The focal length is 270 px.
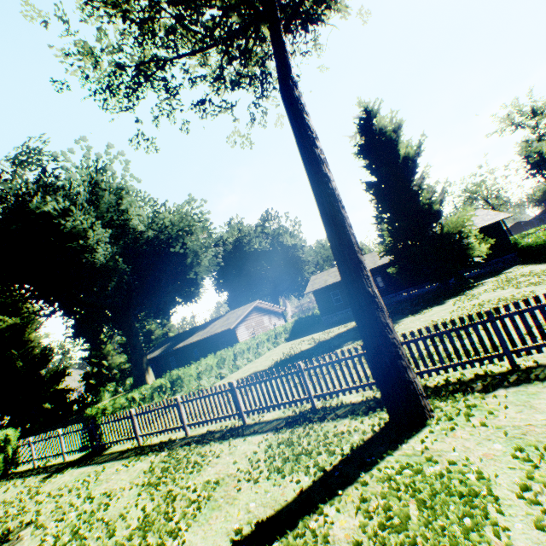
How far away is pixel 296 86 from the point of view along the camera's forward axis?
691cm

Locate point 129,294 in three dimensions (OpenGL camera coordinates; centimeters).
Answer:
(-1490, -225, -2830)

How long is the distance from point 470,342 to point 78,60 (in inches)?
744

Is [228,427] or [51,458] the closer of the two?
[228,427]

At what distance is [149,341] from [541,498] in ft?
191

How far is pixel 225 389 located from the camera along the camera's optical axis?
9250mm

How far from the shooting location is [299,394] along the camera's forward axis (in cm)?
827

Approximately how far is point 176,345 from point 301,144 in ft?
115

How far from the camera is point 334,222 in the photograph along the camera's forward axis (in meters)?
6.09

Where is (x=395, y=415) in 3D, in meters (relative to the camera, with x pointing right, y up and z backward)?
(2.43, -2.84, -5.43)

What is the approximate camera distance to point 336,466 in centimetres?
484

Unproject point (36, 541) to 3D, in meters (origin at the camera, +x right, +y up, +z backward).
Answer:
(-5.29, -6.00, -6.11)

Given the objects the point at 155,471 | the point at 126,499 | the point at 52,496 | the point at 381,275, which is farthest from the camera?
the point at 381,275

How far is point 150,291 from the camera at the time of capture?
28.2m

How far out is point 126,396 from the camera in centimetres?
1384

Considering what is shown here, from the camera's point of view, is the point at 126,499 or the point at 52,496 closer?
the point at 126,499

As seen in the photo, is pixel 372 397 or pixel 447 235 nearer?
pixel 372 397

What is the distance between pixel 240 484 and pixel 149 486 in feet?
9.60

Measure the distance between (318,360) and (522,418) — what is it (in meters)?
4.53

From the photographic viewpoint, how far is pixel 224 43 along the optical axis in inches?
411

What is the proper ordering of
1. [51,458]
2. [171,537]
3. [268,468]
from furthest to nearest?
[51,458] → [268,468] → [171,537]

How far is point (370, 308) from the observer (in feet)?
18.6

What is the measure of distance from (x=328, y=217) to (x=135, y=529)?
287 inches
